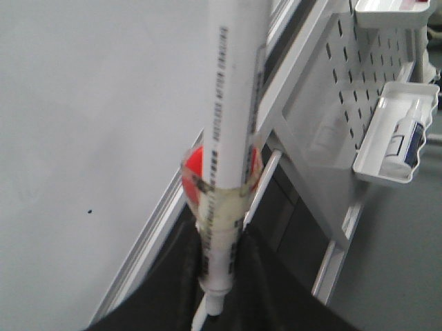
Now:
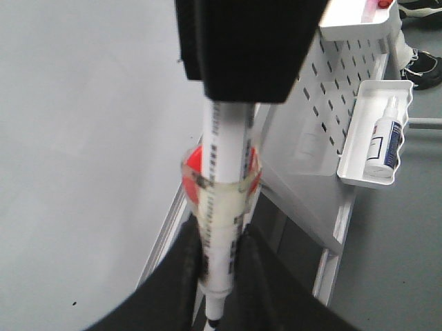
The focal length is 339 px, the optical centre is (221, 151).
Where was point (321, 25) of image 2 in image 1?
[357, 9]
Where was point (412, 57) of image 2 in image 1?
[435, 76]
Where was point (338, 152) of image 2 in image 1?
[356, 147]
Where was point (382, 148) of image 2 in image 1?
[402, 146]
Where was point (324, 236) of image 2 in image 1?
[334, 227]
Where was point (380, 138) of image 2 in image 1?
[402, 137]
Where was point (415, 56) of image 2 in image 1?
[438, 75]
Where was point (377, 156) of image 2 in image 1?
[396, 153]
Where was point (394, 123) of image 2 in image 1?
[416, 124]
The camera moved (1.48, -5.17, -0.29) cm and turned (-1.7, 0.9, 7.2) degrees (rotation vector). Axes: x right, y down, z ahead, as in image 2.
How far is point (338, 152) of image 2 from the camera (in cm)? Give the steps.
In image 1: (356, 147)
Lens distortion: small
With the camera's turn undone = (356, 147) rotated by (1.7, -0.9, -7.2) degrees = (348, 121)
Shift in y = 121 - 152 = -31 px
Pixels from centre = 121 - 151 = -30 px
Depth = (focal length * move down - pixels from centre * move ahead) / shift = (339 * (-5.17) - (-30) * (-0.29)) / (-31) = (-1752.63 - 8.7) / (-31) = -1761.33 / (-31) = 56.8 cm
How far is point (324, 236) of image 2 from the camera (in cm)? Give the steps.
In image 1: (334, 227)
Lens distortion: small
With the camera's turn undone = (334, 227) rotated by (1.7, -0.9, -7.2) degrees = (335, 202)
Shift in y = 202 - 236 = -34 px
Pixels from centre = 202 - 151 = 51 px
Depth = (focal length * move down - pixels from centre * move ahead) / shift = (339 * (-5.17) - 51 * (-0.29)) / (-34) = (-1752.63 - (-14.79)) / (-34) = -1737.84 / (-34) = 51.1 cm
